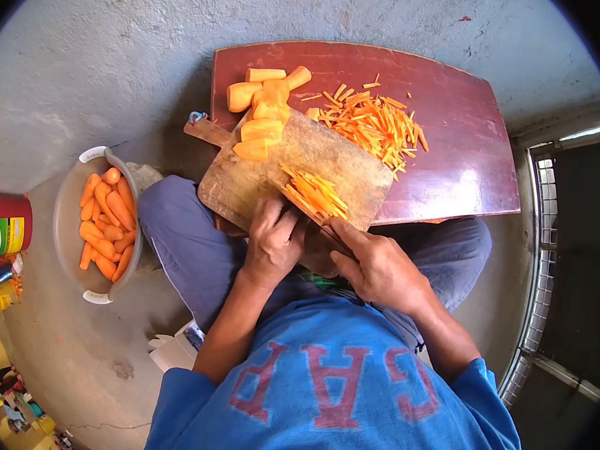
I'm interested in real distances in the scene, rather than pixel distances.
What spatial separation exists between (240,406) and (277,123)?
41.2 cm

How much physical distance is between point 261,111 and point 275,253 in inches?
9.66

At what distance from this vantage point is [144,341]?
32.64 inches

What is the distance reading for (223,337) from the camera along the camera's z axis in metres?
0.31

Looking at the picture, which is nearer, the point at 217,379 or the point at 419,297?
the point at 419,297

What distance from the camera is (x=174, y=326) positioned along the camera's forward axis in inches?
33.21

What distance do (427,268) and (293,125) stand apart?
392 millimetres

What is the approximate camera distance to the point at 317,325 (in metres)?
0.30

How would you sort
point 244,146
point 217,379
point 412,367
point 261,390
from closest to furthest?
point 261,390
point 412,367
point 217,379
point 244,146

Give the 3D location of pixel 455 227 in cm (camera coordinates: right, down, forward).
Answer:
(36.3, 0.1, 44.7)

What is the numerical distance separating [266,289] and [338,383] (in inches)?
7.23

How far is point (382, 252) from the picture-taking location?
0.26m

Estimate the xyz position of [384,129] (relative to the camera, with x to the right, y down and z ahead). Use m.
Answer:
(0.163, -0.183, 0.389)

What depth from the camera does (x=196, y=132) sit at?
1.247 ft

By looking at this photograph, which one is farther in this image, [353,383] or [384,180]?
[384,180]

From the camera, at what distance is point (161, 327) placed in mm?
839

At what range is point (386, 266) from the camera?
25.4cm

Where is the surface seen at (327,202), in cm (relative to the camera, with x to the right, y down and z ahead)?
(4.6, -3.7, 37.9)

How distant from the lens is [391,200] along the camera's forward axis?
43.3 cm

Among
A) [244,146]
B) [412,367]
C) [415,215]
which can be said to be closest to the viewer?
[412,367]

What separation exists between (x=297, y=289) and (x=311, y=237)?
0.397 feet

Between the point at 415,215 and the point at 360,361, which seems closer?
the point at 360,361

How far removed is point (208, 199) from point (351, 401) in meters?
0.37
